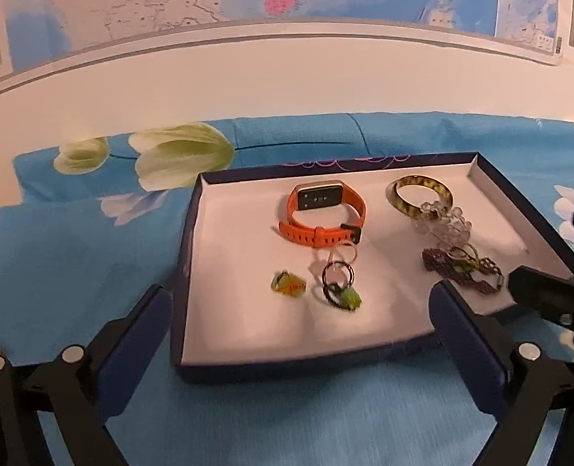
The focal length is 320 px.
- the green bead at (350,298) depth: 204mm.
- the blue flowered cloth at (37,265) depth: 232mm.
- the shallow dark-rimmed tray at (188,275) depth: 206mm.
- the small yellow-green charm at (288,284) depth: 215mm.
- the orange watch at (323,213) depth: 278mm.
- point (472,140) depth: 357mm.
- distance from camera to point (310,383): 171mm.
